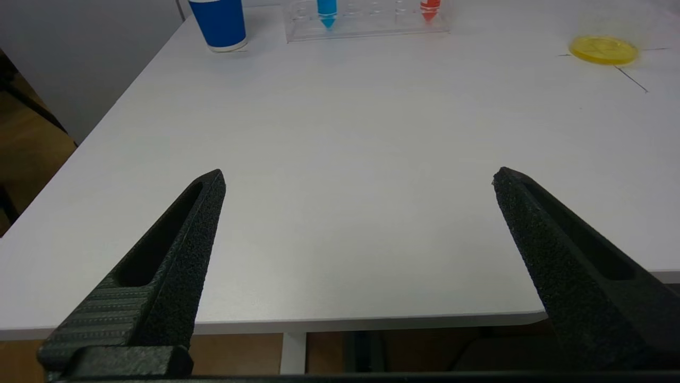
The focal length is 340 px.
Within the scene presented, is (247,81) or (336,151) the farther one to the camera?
(247,81)

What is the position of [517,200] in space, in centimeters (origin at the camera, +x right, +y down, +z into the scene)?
(5.6, 0.4, 10.5)

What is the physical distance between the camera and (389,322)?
0.21 metres

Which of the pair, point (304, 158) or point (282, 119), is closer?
point (304, 158)

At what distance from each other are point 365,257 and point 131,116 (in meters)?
0.33

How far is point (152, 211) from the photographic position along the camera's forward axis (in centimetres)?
28.8

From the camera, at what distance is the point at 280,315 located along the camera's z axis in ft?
0.72

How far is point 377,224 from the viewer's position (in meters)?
0.26

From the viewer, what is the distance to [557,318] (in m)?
0.09

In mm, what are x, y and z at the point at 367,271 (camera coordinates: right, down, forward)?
(21, 56, 236)

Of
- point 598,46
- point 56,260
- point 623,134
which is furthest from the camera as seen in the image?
point 598,46

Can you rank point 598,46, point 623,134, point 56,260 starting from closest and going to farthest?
point 56,260 → point 623,134 → point 598,46

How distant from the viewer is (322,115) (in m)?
0.37

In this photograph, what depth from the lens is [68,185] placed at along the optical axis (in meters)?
0.32

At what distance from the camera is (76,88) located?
2.677 ft

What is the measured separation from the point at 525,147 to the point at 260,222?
246 mm

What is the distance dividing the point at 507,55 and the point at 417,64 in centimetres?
11.8

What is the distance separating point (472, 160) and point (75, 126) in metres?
1.02

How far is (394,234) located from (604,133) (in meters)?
0.23

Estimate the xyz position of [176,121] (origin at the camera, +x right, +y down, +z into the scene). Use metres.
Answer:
(-0.179, -0.076, 0.381)

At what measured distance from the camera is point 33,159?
1589 mm

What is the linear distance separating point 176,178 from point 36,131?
6.555ft
